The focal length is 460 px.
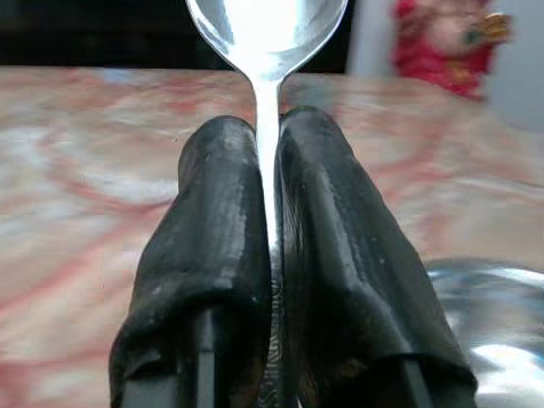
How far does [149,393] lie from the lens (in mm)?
65

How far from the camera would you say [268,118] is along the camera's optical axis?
0.349 ft

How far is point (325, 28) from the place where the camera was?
11.2cm

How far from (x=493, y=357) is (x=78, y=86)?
78.2 centimetres

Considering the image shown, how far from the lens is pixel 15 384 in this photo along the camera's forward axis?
23.3 centimetres

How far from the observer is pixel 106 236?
1.186 ft

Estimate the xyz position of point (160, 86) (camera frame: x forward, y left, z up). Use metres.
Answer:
(0.823, 0.205, 0.214)

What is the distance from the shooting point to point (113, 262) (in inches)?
13.07

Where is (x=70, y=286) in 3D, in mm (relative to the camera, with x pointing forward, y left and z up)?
(304, 136, -55)

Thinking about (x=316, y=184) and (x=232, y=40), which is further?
(x=232, y=40)

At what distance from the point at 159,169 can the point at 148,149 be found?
60 mm

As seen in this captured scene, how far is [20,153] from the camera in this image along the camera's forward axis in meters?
0.48

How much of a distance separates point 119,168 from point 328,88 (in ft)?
1.76

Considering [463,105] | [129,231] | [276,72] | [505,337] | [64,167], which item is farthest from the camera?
[463,105]

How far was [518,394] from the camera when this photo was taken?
23.8 centimetres

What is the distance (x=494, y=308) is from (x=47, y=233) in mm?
315

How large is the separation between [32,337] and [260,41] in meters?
0.23

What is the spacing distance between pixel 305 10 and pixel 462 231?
0.35m

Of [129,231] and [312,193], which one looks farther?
[129,231]

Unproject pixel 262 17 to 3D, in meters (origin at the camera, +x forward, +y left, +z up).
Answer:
(0.113, 0.003, 0.046)

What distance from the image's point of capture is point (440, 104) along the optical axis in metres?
0.90

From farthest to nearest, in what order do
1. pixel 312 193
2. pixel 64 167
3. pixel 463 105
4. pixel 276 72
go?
pixel 463 105
pixel 64 167
pixel 276 72
pixel 312 193

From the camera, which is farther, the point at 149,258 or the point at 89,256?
the point at 89,256
